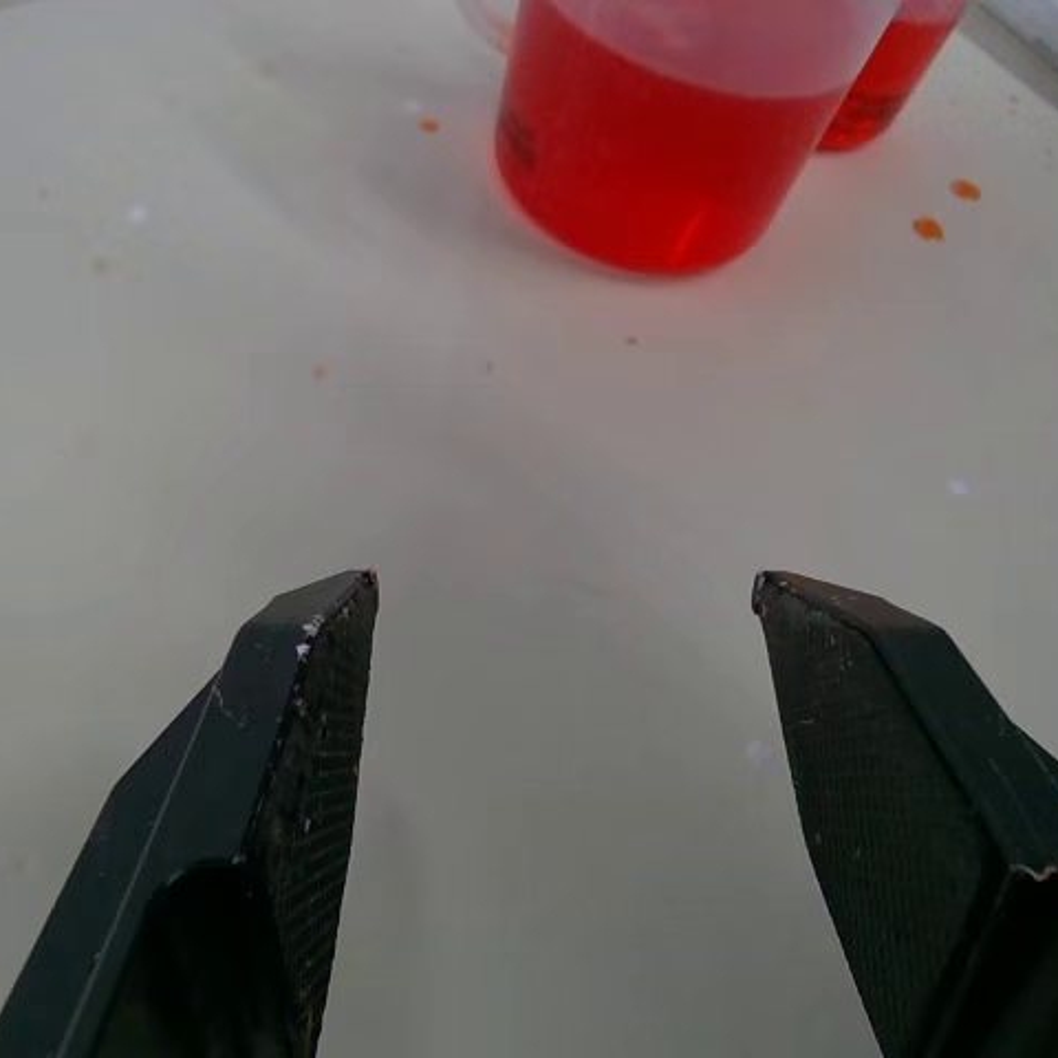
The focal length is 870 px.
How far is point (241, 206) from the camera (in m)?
0.212
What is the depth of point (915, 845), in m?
0.068
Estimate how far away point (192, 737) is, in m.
0.067
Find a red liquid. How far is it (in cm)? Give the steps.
Pixel: (651, 170)
Edges: (502, 107), (784, 196)
Size in the image = √((784 - 502)² + (196 - 107)²) = 296 px
Real size ≈ 7.5 cm
Depth = focal length × real size / size in the image = 870 × 7.5 / 296 = 22.0 cm
